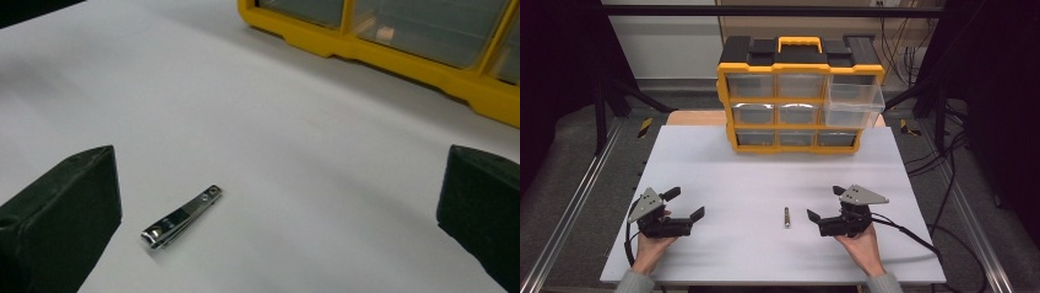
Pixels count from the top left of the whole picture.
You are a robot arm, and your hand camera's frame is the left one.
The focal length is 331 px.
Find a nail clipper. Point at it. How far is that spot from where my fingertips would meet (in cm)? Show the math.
Where the fingertips would meet: pixel (274, 153), depth ≈ 11.2 cm
Nail clipper: pixel (181, 217), depth ≈ 20.2 cm
Ahead = object depth − fingertip depth = 20.2 − 11.2 = 9.0 cm
Right of the fingertips ≈ -5.0 cm
Down from the fingertips ≈ 4.4 cm
Total distance = √(ahead² + right² + down²) = √(9.0² + (-5.0)² + 4.4²) = 11.2 cm
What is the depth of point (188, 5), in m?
0.47
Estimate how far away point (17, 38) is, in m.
0.43
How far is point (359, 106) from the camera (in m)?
0.27
